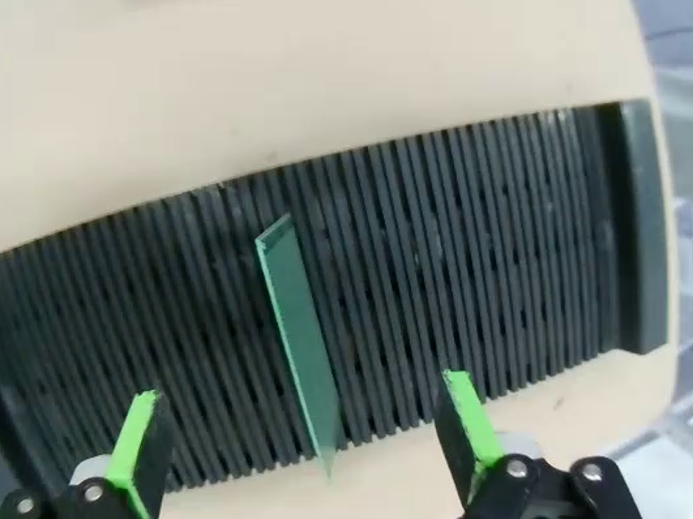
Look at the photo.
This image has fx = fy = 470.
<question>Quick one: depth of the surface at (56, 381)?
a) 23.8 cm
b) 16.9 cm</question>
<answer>a)</answer>
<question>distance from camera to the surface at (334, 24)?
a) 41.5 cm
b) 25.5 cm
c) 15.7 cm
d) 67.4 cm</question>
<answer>b)</answer>
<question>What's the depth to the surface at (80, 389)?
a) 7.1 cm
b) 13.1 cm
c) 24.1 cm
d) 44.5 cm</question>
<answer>c)</answer>
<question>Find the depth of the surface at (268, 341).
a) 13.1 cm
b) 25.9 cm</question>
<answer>b)</answer>
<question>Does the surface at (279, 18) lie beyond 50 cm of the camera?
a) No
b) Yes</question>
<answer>a)</answer>
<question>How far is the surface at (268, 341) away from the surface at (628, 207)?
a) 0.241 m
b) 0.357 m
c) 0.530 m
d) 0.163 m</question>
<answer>a)</answer>
